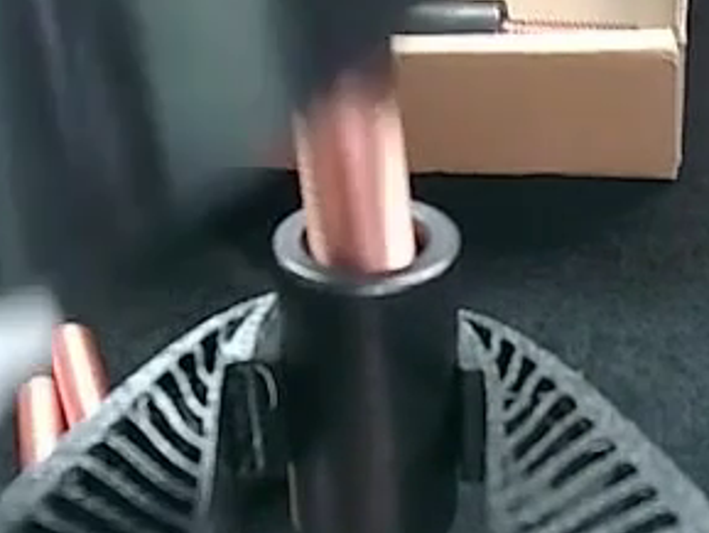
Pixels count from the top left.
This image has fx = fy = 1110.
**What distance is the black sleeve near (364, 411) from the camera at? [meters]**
0.115 meters

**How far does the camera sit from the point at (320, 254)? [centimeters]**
11.1 centimeters

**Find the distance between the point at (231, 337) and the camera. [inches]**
4.8 inches

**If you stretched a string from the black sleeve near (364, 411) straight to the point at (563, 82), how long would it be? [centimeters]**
11.4 centimeters

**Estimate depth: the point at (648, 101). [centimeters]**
21.1 centimeters

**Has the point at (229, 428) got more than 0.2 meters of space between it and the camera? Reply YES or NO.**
NO

